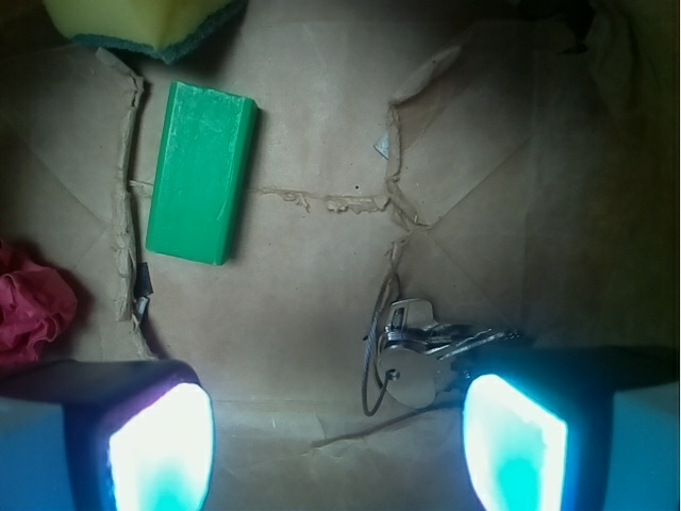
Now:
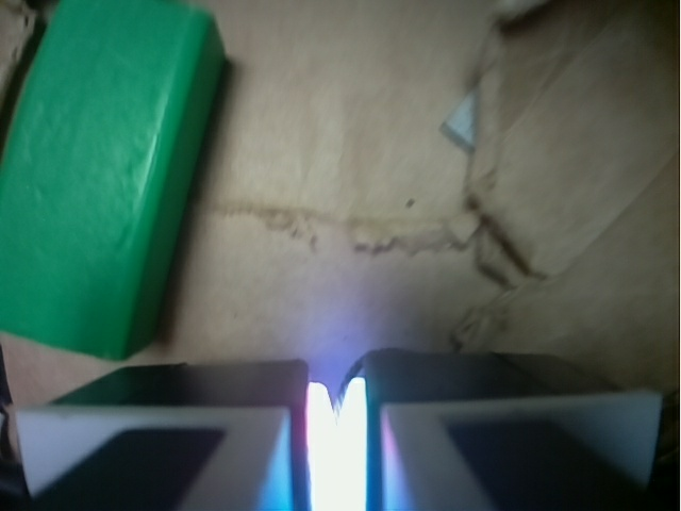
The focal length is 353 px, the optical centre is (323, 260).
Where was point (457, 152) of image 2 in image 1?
[382, 159]
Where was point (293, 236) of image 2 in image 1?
[297, 205]
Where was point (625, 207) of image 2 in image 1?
[472, 188]
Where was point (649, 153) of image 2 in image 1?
[490, 158]
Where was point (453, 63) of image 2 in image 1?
[380, 111]
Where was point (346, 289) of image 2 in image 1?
[324, 231]
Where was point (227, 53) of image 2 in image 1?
[258, 107]
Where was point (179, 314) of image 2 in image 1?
[241, 244]
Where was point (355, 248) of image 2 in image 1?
[329, 210]
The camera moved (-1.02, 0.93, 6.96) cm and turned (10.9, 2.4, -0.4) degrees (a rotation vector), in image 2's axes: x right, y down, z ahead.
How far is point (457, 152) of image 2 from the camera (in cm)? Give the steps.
In image 1: (382, 159)
Lens distortion: small
Without the rotation = (382, 159) rotated by (-10.9, -2.4, 0.4) degrees = (366, 229)
Shift in x = 366 - 457 = -91 px
Pixels from centre = 366 - 323 = 43 px
Depth = (focal length × move right - pixels from centre × move ahead) / shift = (353 × (-1.02) - 43 × 6.96) / (-91) = (-360.06 - 299.28) / (-91) = -659.34 / (-91) = 7.2 cm
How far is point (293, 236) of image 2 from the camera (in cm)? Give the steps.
In image 1: (297, 205)
Lens distortion: small
Without the rotation = (297, 205) rotated by (-10.9, -2.4, 0.4) degrees = (283, 272)
Shift in y = 272 - 236 = 36 px
Pixels from centre = 272 - 260 = 12 px
Depth = (focal length × move down - pixels from centre × move ahead) / shift = (353 × 0.93 - 12 × 6.96) / 36 = (328.29 - 83.52) / 36 = 244.77 / 36 = 6.8 cm
